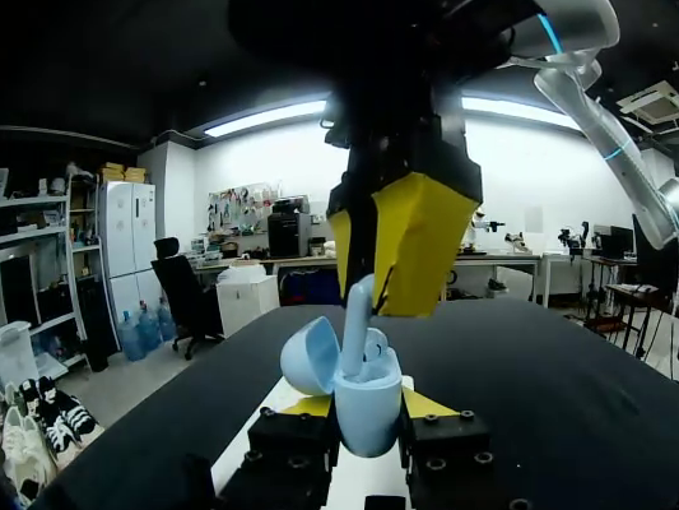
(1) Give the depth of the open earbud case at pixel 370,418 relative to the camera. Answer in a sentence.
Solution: From the viewpoint of this photo, the open earbud case at pixel 370,418 is 7.5 centimetres away.
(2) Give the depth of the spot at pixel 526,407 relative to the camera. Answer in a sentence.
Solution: From the viewpoint of this photo, the spot at pixel 526,407 is 19.1 centimetres away.
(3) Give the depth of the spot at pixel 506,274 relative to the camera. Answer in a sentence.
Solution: From the viewpoint of this photo, the spot at pixel 506,274 is 261.5 centimetres away.
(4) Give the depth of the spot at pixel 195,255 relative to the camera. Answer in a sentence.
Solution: From the viewpoint of this photo, the spot at pixel 195,255 is 318.4 centimetres away.
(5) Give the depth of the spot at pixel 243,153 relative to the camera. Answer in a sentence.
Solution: From the viewpoint of this photo, the spot at pixel 243,153 is 339.3 centimetres away.
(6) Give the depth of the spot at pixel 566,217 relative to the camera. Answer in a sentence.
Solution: From the viewpoint of this photo, the spot at pixel 566,217 is 249.2 centimetres away.
